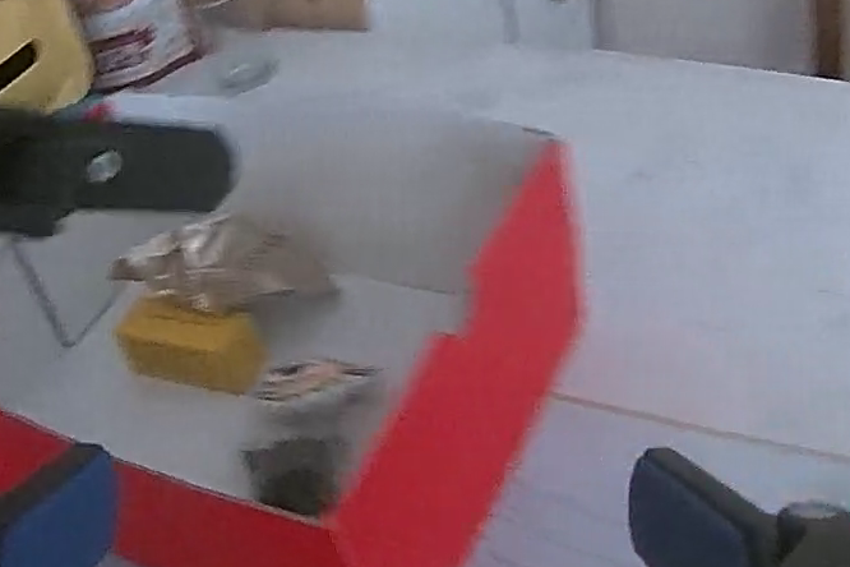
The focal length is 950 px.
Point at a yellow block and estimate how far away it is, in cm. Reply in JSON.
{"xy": [204, 350], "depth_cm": 46.2}
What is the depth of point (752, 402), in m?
0.405
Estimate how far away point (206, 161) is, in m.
0.177
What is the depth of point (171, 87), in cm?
76.7
